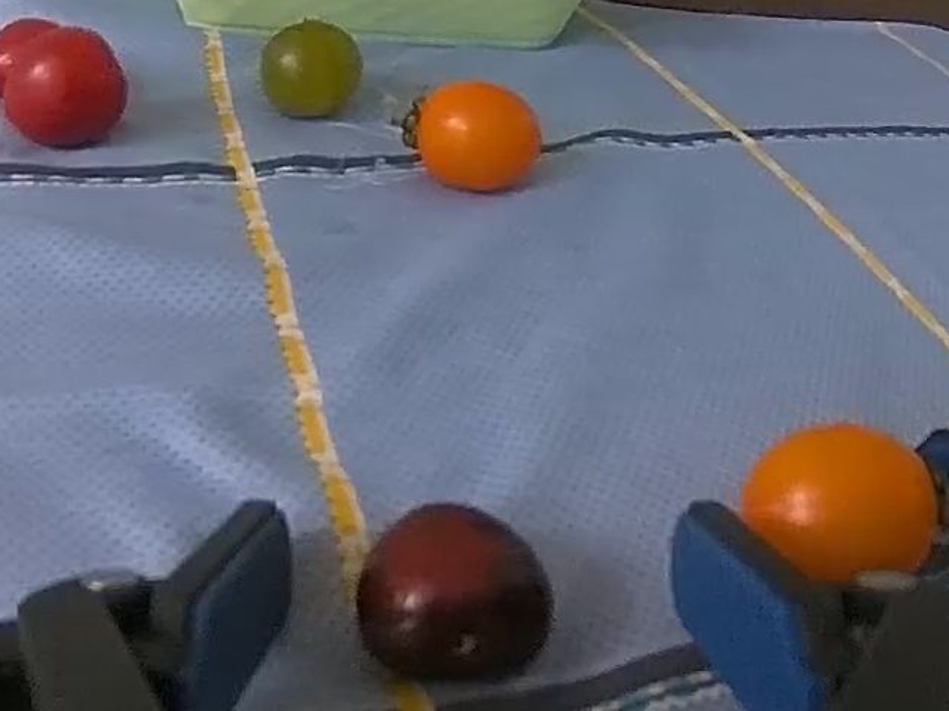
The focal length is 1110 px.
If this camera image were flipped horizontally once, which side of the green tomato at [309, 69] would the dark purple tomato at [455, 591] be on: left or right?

left

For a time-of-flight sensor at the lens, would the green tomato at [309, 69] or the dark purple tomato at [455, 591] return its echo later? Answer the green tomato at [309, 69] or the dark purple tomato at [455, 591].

the green tomato

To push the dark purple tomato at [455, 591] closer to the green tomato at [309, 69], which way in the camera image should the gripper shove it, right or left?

left

